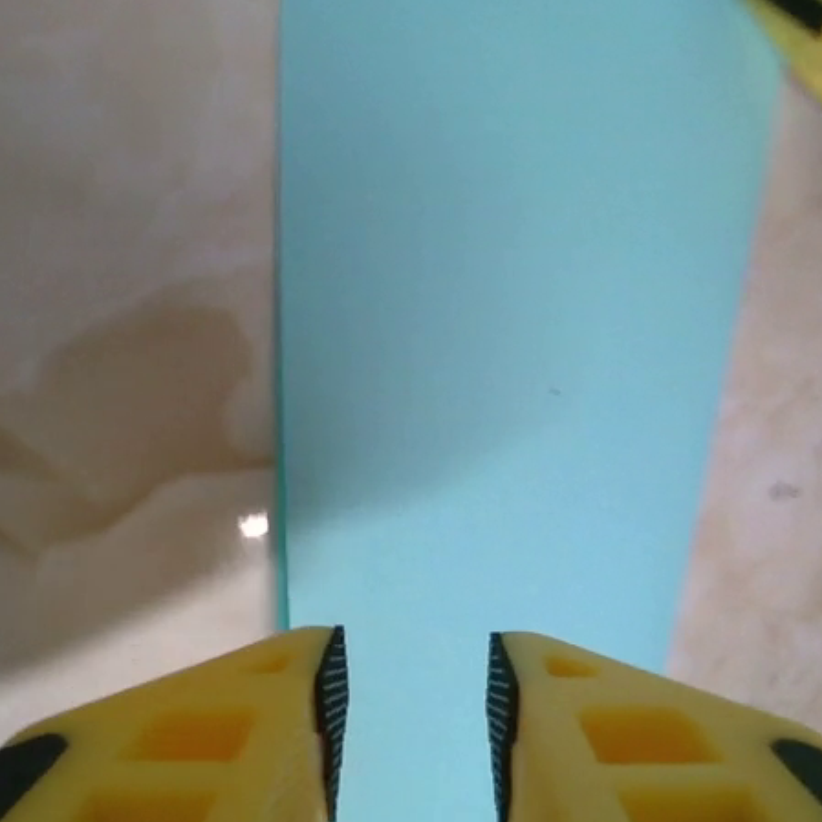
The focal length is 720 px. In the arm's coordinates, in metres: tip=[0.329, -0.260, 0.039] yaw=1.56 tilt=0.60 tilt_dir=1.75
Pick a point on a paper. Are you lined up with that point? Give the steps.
Paper: at (517, 286)
Spot straight below the gripper: (329, 572)
Offset right in the image: about 0.035 m
Offset up in the image: about 0.042 m
Image right, in the arm's axes = (cos(yaw), sin(yaw)) = (cos(1.56), sin(1.56)) = (0.011, 1.000)
Image up, in the arm's axes = (-sin(yaw), cos(yaw)) = (-1.000, 0.011)
Move = offset right * image right + offset up * image up = 0.035 * (0.011, 1.000) + 0.042 * (-1.000, 0.011) = (-0.042, 0.035) m
Target = tip + move = (0.329, -0.260) + (-0.042, 0.035) = (0.287, -0.225) m
Distance to move = sqrt((-0.042)^2 + 0.035^2) = 0.055 m
Lined up (within 0.02 m)? 0.055 >= 0.02, so no
